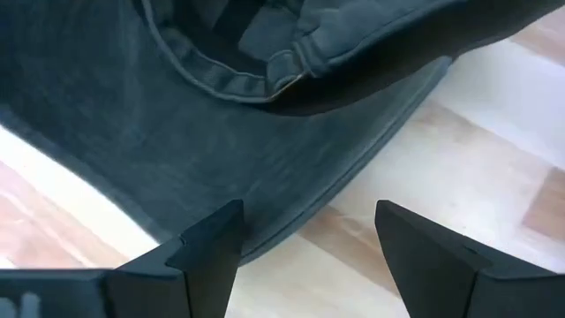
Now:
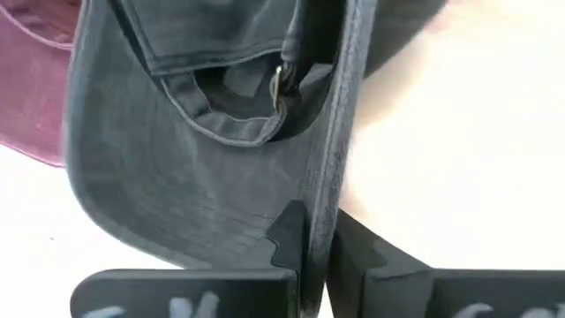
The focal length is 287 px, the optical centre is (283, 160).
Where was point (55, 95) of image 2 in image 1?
out of view
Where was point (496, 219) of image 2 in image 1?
[428, 163]
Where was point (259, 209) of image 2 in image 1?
[194, 153]
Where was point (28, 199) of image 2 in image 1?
out of view
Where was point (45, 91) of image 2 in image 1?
out of view
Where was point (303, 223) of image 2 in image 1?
on the gripper
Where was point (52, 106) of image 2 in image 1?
out of view
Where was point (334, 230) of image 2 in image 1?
on the gripper
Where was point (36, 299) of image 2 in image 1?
out of view
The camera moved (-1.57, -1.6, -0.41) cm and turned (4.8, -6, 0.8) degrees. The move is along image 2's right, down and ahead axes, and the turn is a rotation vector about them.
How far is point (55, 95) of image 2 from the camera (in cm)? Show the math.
In image 1: out of view, so can't triangulate
Depth ≈ 19.7 cm
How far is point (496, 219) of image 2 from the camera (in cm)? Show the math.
In image 1: (428, 163)
Lens distortion: small
Without the rotation = (428, 163) rotated by (-4.8, 6, -0.8) degrees = (469, 186)
Parallax in y = 186 - 219 = -33 px
Pixels from centre = 186 - 160 = 26 px
Depth = (focal length * move down - pixels from centre * move ahead) / parallax = (287 * (-1.6) - 26 * (-0.41)) / (-33) = (-459.2 - (-10.66)) / (-33) = -448.54 / (-33) = 13.6 cm
